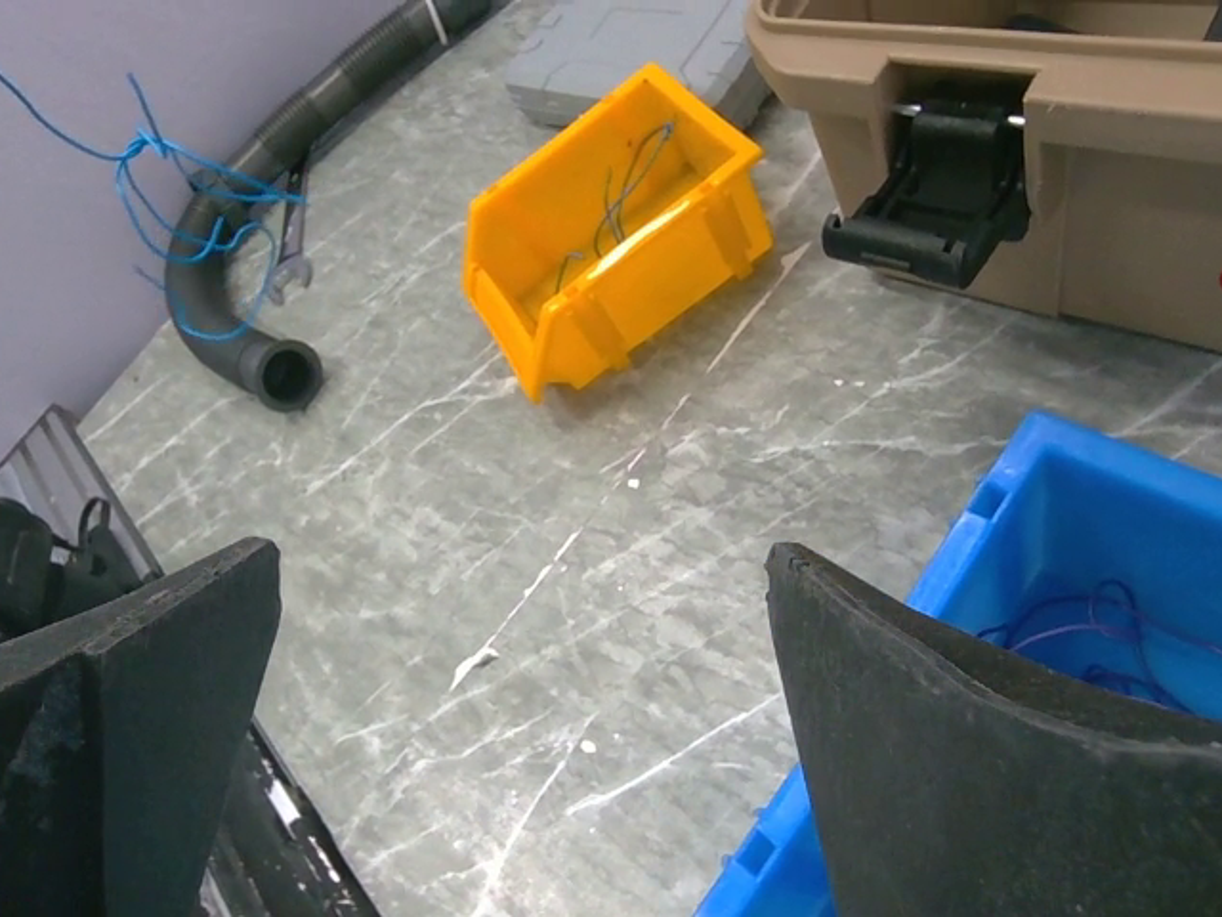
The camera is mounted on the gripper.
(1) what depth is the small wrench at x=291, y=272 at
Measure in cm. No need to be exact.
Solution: 71 centimeters
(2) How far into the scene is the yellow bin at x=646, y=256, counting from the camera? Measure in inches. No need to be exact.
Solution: 18 inches
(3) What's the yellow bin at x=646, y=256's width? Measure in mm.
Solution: 184 millimeters
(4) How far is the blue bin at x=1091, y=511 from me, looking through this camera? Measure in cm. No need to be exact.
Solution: 28 centimeters
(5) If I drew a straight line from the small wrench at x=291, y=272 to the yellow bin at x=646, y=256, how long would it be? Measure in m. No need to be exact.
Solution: 0.38 meters
